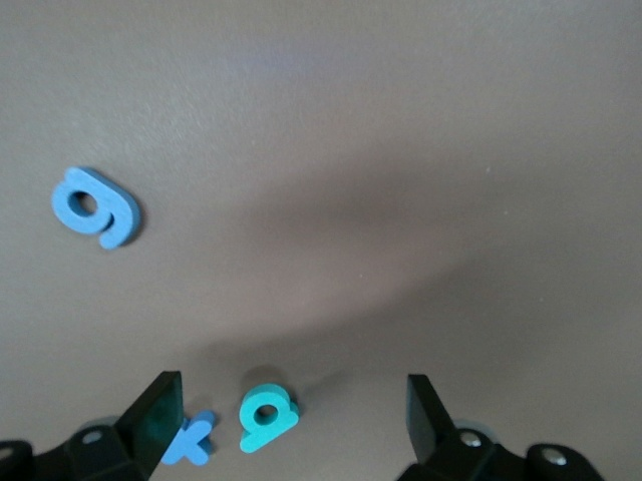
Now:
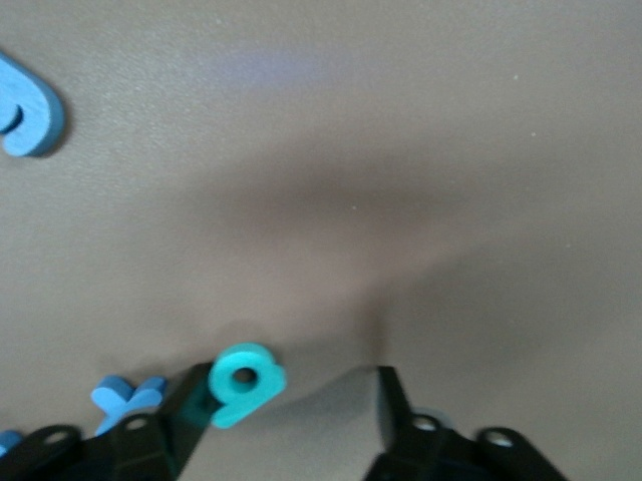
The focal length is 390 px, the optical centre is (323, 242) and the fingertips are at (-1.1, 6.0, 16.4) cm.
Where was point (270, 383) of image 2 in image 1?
[286, 417]
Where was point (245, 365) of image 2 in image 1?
[266, 402]
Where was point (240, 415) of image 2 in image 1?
[262, 442]
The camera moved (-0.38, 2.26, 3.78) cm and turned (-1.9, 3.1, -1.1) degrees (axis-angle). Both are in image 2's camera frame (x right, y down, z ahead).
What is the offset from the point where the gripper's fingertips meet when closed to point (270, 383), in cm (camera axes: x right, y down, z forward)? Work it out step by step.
Same point in image 1: (286, 417)
Lens distortion: small
Without the rotation = (286, 417) rotated by (1.9, -3.1, 1.1) degrees = (262, 402)
Shift in y = 402 - 383 = 19 px
Pixels from centre = 402 - 242 = 160 px
Depth = (focal length * move down - pixels from centre * move ahead) / shift = (390 * 2.26 - 160 * 3.78) / 19 = (881.4 - 604.8) / 19 = 276.6 / 19 = 14.6 cm
Right of the camera = (x - centre x) * depth / focal length = (270 - 323) * 14.6 / 390 = -2.0 cm
Down from the camera = (y - centre y) * depth / focal length = (383 - 242) * 14.6 / 390 = 5.3 cm
From the fingertips = (right, down, depth) - fingertips = (-2.0, 5.3, 14.6) - (-1.1, 6.0, 16.4) = (-0.9, -0.7, -1.8) cm
Between the fingers? yes
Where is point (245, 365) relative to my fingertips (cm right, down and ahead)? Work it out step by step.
Same point in image 1: (266, 402)
Lens distortion: small
Without the rotation = (266, 402) rotated by (1.9, -3.1, 1.1) degrees = (242, 387)
Shift in y = 387 - 365 = 22 px
Pixels from centre = 387 - 242 = 145 px
Depth = (focal length * move down - pixels from centre * move ahead) / shift = (390 * 2.26 - 145 * 3.78) / 22 = (881.4 - 548.1) / 22 = 333.3 / 22 = 15.2 cm
Right of the camera = (x - centre x) * depth / focal length = (245 - 323) * 15.2 / 390 = -3.0 cm
Down from the camera = (y - centre y) * depth / focal length = (365 - 242) * 15.2 / 390 = 4.8 cm
From the fingertips = (right, down, depth) - fingertips = (-3.0, 4.8, 15.2) - (-1.1, 6.0, 16.4) = (-1.9, -1.2, -1.2) cm
Between the fingers? maybe
